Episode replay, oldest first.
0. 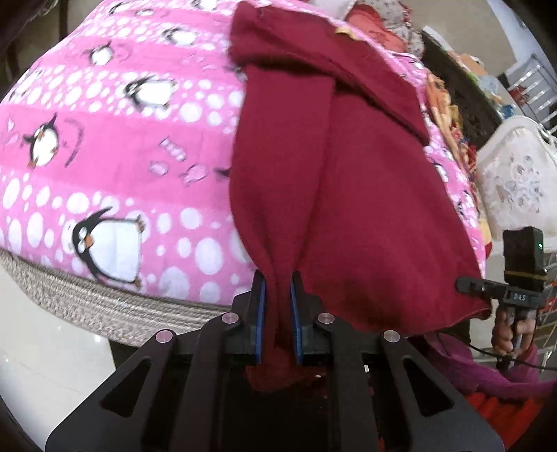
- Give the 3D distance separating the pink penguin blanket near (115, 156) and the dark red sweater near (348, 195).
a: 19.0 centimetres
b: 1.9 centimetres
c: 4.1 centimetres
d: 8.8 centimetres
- a: 19.0 centimetres
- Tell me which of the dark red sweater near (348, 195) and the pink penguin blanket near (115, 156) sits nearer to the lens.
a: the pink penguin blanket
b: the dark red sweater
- a: the pink penguin blanket
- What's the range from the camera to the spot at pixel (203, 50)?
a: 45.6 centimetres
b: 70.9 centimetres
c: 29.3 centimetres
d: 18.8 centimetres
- d: 18.8 centimetres
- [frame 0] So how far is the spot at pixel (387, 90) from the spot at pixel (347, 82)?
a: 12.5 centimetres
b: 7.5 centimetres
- a: 12.5 centimetres
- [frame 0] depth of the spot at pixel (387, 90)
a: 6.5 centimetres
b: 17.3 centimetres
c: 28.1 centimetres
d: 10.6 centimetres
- c: 28.1 centimetres
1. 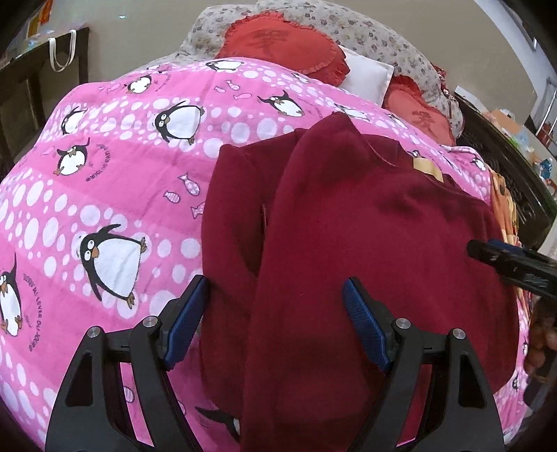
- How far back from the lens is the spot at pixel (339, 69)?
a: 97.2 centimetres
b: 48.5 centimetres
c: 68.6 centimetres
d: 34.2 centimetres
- b: 48.5 centimetres
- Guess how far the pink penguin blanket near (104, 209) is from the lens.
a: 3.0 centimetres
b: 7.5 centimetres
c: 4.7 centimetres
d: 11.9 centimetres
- d: 11.9 centimetres
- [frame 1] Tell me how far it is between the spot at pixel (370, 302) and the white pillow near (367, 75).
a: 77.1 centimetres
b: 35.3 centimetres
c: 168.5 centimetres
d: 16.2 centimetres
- a: 77.1 centimetres
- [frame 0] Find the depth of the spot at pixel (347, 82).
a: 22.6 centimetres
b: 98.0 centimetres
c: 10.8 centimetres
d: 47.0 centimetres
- a: 22.6 centimetres
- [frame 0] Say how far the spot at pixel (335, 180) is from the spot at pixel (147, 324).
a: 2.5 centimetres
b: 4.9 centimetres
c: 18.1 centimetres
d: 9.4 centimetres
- c: 18.1 centimetres
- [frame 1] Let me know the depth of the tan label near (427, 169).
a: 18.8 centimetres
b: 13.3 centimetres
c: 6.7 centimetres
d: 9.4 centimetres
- a: 18.8 centimetres
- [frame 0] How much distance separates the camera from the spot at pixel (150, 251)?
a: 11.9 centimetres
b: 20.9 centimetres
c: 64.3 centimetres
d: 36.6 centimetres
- a: 11.9 centimetres
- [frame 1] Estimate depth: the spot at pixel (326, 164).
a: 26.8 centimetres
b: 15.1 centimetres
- b: 15.1 centimetres
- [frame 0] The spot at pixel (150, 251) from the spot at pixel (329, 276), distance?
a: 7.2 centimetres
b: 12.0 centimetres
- b: 12.0 centimetres
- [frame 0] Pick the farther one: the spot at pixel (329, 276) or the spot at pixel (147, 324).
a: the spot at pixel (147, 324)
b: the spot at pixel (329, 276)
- b: the spot at pixel (329, 276)
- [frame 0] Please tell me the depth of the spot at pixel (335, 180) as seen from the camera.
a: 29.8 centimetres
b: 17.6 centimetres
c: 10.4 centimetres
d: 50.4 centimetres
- b: 17.6 centimetres
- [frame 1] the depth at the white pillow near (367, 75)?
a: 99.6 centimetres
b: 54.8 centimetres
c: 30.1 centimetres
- b: 54.8 centimetres
